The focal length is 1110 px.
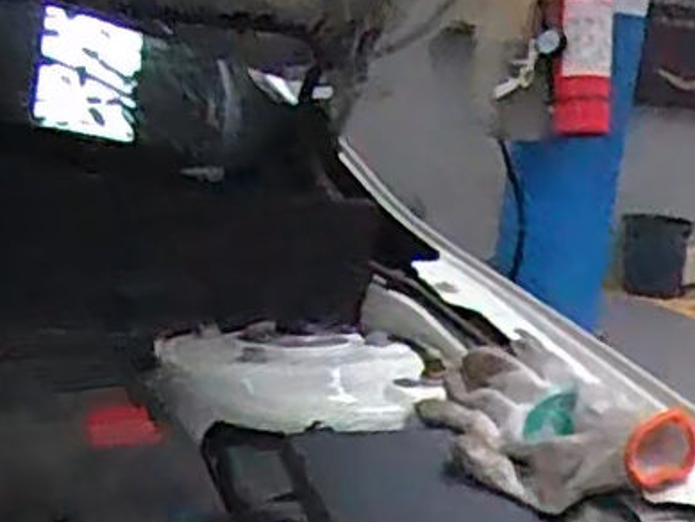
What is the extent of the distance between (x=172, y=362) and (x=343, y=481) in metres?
0.19

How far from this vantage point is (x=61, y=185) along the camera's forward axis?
3.420ft

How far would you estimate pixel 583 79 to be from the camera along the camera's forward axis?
2.83 m

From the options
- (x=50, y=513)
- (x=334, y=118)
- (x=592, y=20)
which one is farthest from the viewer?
(x=592, y=20)

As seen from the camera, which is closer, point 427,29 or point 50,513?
point 50,513

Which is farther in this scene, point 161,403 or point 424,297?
point 424,297

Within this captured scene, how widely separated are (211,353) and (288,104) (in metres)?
0.44

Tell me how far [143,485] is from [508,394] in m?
0.29

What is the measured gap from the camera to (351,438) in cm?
74.6

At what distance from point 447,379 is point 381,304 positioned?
16.4cm

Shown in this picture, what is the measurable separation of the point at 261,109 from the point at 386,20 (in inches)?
7.36

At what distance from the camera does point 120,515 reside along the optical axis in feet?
1.93

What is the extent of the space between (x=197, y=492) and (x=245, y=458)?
0.319 ft

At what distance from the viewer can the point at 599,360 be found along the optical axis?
82.2cm

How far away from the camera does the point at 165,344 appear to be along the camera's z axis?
896mm

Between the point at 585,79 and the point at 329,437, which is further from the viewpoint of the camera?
the point at 585,79

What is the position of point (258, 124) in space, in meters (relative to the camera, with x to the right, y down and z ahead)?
(-0.099, -0.151, 1.231)

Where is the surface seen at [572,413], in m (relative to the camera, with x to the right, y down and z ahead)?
(0.152, 0.103, 0.742)

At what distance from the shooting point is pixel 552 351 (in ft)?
2.74

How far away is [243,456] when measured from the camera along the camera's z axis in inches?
28.02

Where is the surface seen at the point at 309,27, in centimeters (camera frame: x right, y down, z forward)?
(-3.7, -23.2, 110.6)

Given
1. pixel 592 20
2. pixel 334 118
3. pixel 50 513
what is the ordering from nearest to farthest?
pixel 50 513 < pixel 334 118 < pixel 592 20

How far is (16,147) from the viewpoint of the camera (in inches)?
39.96
